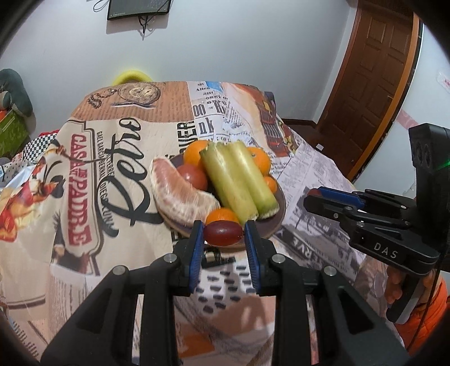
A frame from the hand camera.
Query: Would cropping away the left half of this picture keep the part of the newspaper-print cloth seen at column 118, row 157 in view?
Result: No.
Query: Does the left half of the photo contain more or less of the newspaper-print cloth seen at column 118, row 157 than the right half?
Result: More.
